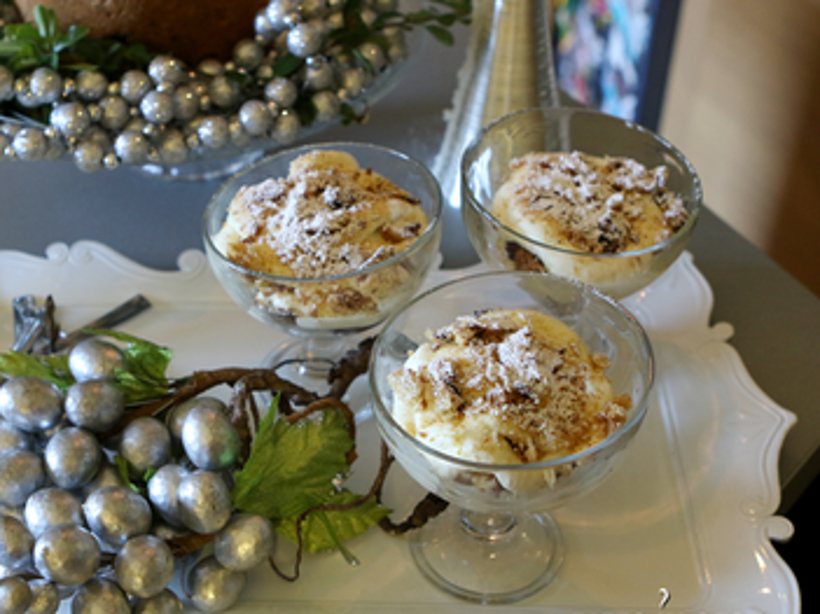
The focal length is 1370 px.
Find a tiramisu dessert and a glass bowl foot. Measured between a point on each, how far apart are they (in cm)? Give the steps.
Tiramisu dessert: pixel (508, 398), depth ≈ 49.6 cm
Glass bowl foot: pixel (489, 554), depth ≈ 55.3 cm
Difference across the image ≈ 6.5 cm
Depth difference = 55.3 - 49.6 = 5.7 cm
Distance = √(difference across the image² + depth difference²) = √(6.5² + 5.7²) = 8.6 cm
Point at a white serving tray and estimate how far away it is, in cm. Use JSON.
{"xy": [335, 608], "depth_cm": 53.2}
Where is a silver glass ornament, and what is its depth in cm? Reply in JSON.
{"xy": [101, 610], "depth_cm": 49.7}
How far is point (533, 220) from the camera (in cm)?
58.1
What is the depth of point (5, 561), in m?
0.510
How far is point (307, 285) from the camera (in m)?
0.560
